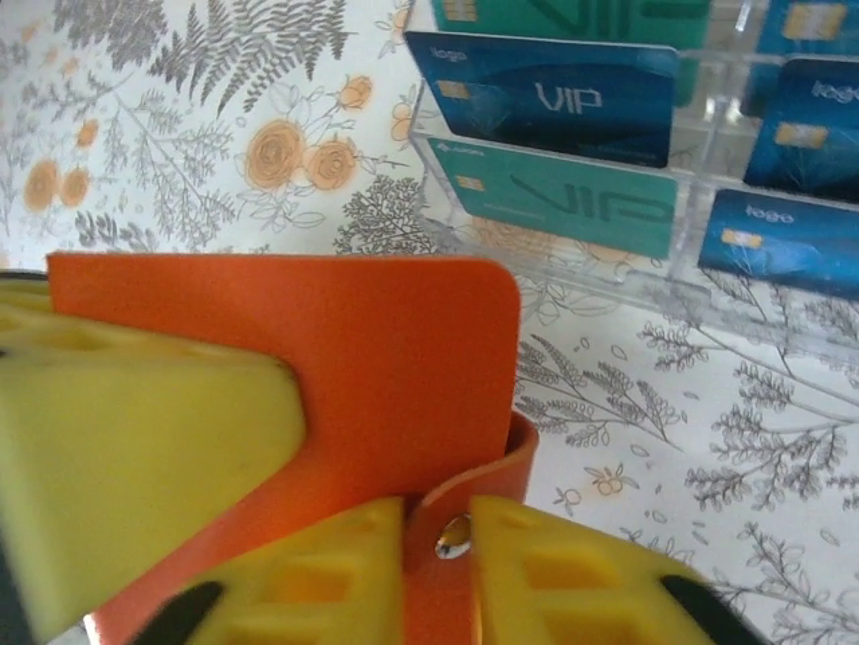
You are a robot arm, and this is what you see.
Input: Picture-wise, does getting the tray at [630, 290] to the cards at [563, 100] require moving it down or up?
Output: Up.
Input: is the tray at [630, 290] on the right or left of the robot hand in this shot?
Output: Right.
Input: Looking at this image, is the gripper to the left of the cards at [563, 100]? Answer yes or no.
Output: Yes.
